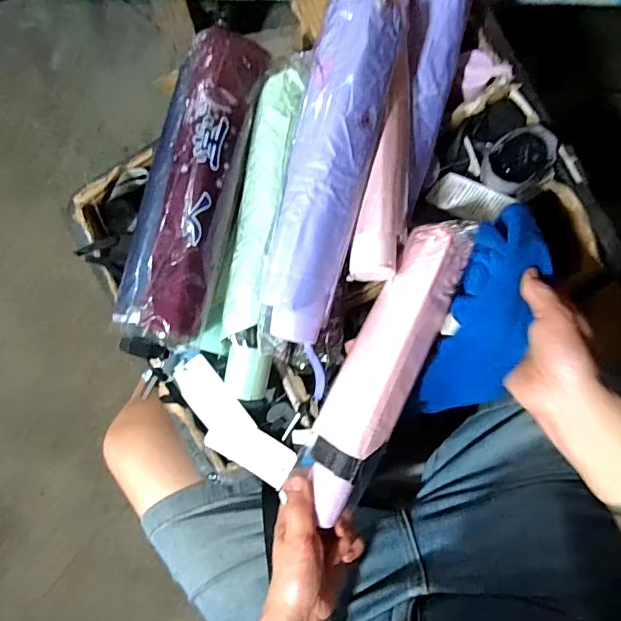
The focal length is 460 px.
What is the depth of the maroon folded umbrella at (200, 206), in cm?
37.8
